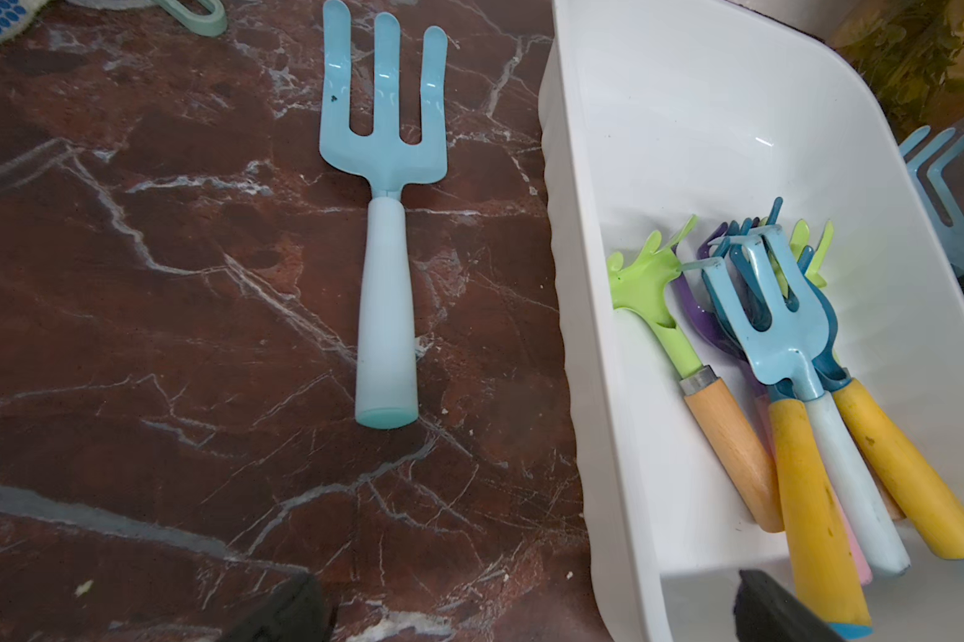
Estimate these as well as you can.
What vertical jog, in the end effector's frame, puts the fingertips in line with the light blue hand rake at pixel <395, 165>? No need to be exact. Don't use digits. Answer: seven centimetres up
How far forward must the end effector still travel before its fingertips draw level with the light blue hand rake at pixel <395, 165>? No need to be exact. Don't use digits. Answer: eighteen centimetres
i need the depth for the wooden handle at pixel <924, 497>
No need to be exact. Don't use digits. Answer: twenty-three centimetres
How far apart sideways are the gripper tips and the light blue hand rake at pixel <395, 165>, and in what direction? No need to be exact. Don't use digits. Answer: seven centimetres left
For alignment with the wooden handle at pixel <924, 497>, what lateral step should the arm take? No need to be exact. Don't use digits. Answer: twenty-two centimetres right
